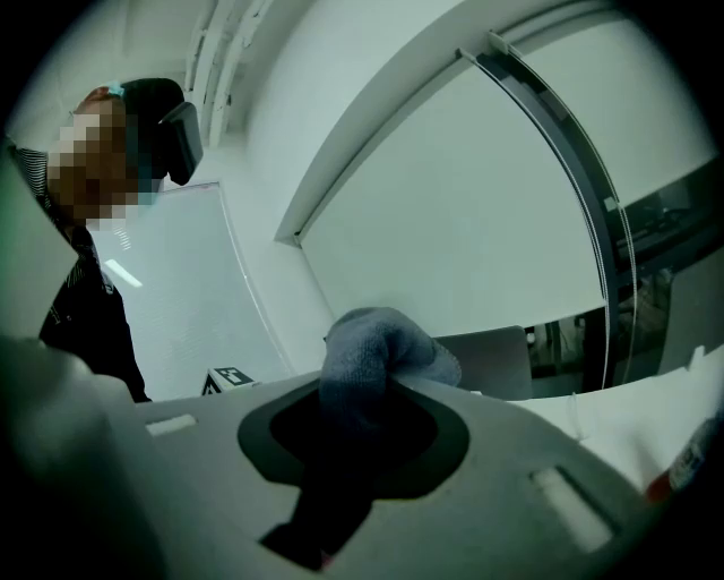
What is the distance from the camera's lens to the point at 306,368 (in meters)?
0.946

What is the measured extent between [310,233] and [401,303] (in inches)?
26.59

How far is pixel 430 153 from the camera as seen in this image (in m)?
0.444

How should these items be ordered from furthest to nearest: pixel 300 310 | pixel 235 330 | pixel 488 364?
pixel 300 310
pixel 235 330
pixel 488 364

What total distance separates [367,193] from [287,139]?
1.647 ft

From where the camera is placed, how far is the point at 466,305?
0.517 meters

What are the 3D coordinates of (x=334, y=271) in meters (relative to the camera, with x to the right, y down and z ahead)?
(-0.152, -0.093, 0.939)

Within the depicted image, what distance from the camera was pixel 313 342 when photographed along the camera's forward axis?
1011 mm

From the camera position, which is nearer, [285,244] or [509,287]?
[509,287]

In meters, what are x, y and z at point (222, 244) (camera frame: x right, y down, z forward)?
(-0.799, -0.252, 0.807)

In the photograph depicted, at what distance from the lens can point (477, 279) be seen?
47.5 centimetres

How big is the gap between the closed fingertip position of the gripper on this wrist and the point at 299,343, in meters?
0.968

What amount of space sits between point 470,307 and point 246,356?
3.452ft

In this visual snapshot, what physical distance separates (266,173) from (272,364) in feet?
3.667

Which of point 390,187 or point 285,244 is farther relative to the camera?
point 285,244

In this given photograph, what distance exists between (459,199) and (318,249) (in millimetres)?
771

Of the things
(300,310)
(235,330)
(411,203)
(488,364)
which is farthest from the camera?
(300,310)

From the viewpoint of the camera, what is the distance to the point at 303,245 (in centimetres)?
107.5

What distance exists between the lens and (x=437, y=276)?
1.829 feet

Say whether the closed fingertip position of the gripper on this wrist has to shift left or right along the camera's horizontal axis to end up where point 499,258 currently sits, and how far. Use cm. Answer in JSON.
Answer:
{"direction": "right", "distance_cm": 41.1}

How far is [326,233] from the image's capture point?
887mm

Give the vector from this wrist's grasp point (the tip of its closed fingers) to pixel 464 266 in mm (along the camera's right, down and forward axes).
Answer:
(330, -120, 383)

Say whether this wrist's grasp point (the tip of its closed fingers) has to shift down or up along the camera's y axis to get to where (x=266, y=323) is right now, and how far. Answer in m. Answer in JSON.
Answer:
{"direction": "down", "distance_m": 0.145}

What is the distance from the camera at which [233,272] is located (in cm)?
82.5

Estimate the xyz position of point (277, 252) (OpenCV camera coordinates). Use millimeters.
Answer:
(-531, -228, 1008)

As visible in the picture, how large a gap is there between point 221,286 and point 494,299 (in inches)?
47.82

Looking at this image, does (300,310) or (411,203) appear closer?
(411,203)
